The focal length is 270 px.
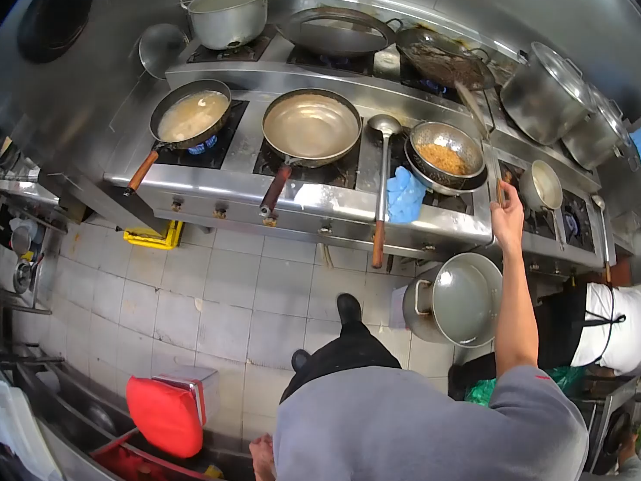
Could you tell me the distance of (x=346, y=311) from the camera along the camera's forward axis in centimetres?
136.2

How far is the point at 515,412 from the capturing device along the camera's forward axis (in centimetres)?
17.3

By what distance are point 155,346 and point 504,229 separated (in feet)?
5.265

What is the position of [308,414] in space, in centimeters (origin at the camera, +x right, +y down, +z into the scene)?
(-2.6, 27.3, 35.7)

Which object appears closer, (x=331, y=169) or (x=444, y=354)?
(x=331, y=169)

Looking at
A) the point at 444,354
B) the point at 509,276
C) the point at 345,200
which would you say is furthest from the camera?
the point at 444,354

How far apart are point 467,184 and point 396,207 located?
0.238 meters

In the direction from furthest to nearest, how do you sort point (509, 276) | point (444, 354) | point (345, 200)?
point (444, 354) → point (345, 200) → point (509, 276)

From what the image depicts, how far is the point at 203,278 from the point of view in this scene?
137.3 cm

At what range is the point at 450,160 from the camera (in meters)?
0.737

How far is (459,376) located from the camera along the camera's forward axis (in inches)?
47.84

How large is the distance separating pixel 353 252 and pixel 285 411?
43.29 inches

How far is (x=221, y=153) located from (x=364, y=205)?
18.18 inches

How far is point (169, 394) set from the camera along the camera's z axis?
0.775m

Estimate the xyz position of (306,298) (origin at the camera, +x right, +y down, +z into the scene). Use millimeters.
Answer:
(-76, 310, 1422)

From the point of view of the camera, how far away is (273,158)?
749 mm

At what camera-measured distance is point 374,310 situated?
1400 mm

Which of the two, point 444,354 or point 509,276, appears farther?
point 444,354

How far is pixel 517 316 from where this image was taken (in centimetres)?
35.6

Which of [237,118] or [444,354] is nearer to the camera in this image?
[237,118]

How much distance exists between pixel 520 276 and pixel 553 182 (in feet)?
2.251

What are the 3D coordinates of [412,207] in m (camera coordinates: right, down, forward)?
(0.262, -0.094, 0.723)

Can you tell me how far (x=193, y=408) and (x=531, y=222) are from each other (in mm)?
1514
